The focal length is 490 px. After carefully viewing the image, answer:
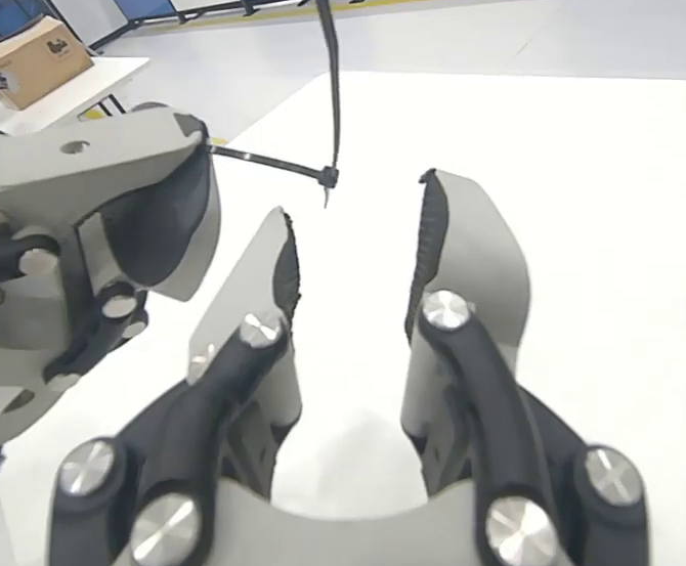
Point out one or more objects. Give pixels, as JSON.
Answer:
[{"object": "held zip tie", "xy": [333, 42]}]

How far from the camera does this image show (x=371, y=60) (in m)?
2.135

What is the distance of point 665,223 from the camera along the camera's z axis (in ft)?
0.957

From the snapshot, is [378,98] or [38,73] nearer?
[378,98]

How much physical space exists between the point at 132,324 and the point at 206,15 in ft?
15.238

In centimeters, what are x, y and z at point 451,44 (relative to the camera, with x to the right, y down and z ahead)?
(50.5, -107.8, 192.6)

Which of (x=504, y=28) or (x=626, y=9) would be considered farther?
(x=504, y=28)

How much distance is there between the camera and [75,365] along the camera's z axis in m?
0.139

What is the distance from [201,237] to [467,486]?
0.082 metres

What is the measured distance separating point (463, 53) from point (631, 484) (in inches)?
82.59

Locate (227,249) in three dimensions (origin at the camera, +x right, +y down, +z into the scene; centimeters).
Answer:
(-10.9, -3.8, 46.5)

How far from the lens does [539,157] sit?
378 millimetres

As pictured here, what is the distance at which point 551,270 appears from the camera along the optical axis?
0.305 meters

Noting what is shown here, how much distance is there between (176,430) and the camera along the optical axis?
0.244 feet

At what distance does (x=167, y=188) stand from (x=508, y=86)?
456mm

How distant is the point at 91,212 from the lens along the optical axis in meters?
0.114

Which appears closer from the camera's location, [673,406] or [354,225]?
[673,406]

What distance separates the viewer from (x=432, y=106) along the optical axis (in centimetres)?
49.6
